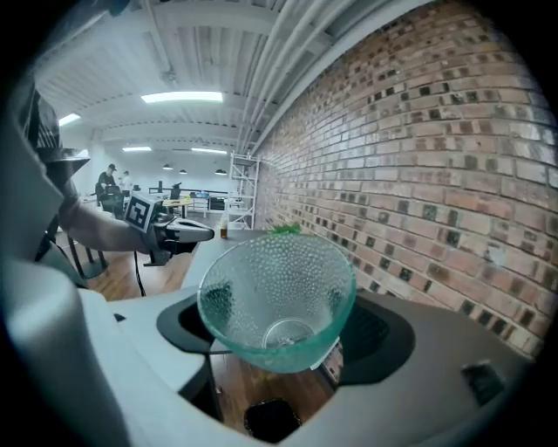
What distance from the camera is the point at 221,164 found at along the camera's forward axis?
4.496 meters

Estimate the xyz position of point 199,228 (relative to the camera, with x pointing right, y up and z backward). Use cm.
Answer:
(-17.9, -1.6, -26.9)

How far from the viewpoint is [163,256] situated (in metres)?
0.230

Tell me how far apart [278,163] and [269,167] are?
405 mm

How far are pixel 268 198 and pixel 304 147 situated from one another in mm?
1101

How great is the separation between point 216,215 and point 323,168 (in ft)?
16.441

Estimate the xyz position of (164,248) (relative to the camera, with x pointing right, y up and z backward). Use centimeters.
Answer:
(-24.9, -5.9, -23.0)

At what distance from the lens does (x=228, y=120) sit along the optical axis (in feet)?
9.169

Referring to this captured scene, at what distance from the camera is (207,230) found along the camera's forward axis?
0.270 m

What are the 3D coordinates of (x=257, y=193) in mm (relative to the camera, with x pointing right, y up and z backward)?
(-461, 604, -2803)

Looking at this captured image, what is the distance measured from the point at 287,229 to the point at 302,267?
0.628 meters

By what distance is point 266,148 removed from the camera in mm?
2331

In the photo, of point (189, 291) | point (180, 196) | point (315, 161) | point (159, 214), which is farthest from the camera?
point (180, 196)

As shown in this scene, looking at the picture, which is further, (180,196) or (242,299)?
(180,196)

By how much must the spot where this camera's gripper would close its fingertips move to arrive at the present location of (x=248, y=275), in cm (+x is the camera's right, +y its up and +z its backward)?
(-1.7, 0.9, 0.6)

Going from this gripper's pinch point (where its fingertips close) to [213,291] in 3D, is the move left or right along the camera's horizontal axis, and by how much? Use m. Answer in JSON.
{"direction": "left", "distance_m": 0.038}

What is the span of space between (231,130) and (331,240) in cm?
396.0

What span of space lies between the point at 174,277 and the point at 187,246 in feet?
5.991

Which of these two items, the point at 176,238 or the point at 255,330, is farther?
the point at 176,238

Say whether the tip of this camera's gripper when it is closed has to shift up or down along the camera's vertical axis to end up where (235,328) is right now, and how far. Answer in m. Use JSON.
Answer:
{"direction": "down", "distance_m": 0.030}

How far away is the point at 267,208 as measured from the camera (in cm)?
205.0

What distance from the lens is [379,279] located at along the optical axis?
1.473ft

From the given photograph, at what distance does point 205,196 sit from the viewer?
4282 mm

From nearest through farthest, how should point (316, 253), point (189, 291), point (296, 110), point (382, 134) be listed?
1. point (189, 291)
2. point (316, 253)
3. point (382, 134)
4. point (296, 110)

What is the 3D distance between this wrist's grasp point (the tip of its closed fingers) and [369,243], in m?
0.585

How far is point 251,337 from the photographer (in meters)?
0.088
